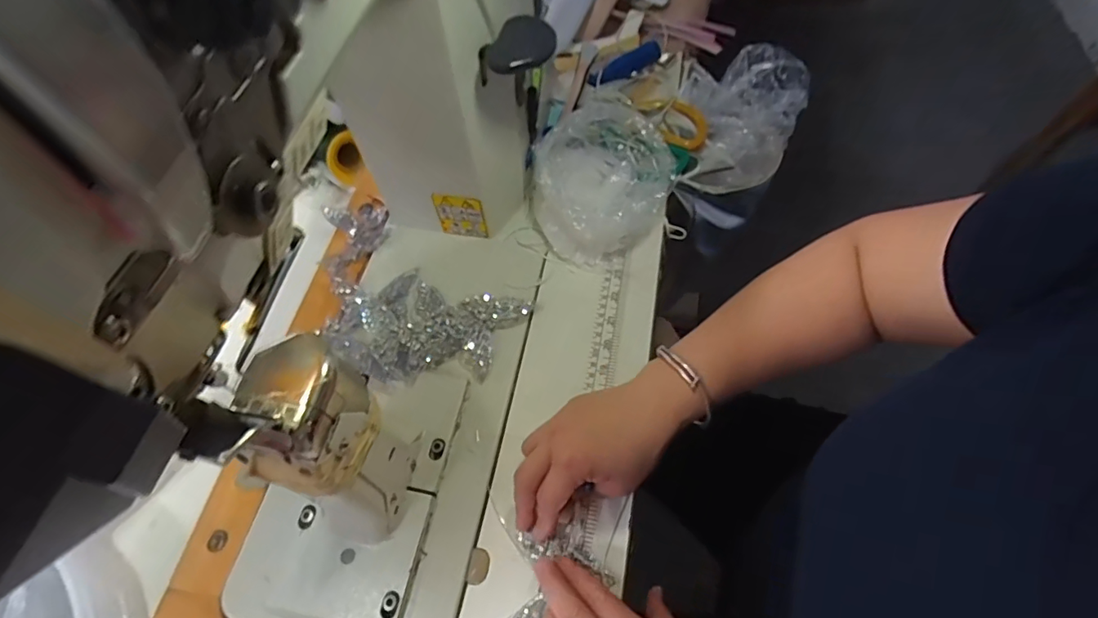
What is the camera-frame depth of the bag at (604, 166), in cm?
51.2
